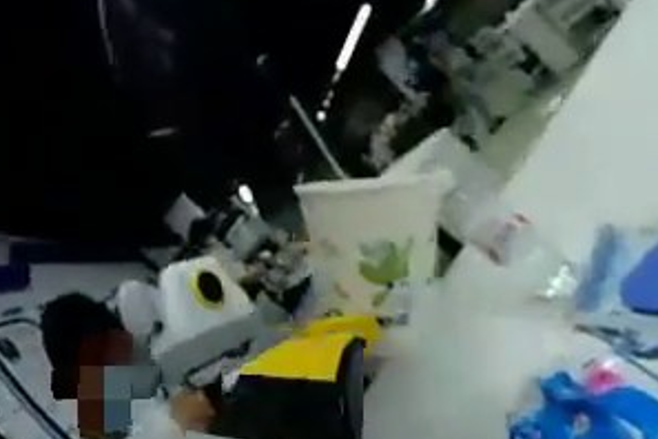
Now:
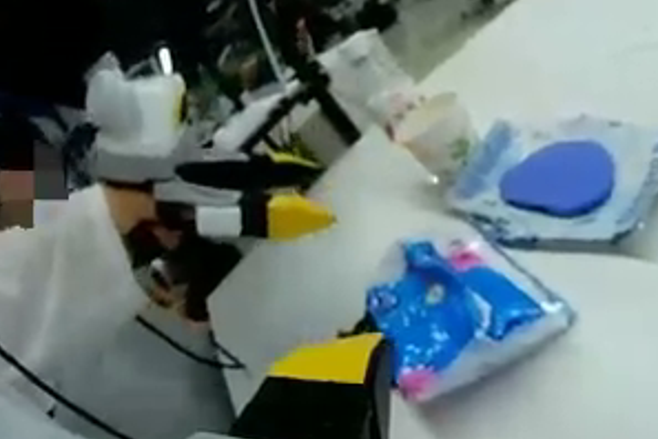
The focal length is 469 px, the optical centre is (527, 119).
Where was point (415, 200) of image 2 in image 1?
[536, 322]
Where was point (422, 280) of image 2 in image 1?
[565, 412]
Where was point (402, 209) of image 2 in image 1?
[524, 334]
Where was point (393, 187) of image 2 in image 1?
[510, 312]
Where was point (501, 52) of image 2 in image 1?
[581, 137]
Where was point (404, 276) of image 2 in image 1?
[544, 409]
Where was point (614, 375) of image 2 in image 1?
out of view
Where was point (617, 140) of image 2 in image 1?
out of view
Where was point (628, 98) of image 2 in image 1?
out of view
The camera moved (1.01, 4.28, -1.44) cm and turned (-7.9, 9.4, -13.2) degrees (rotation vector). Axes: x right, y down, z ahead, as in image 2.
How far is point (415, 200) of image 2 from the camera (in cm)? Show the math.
Match in image 1: (536, 322)
Lens distortion: too large to triangulate
Depth by eye: about 49.3 cm
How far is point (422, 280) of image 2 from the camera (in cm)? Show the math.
Match in image 1: (565, 412)
Lens distortion: too large to triangulate
Depth by eye: about 31.5 cm
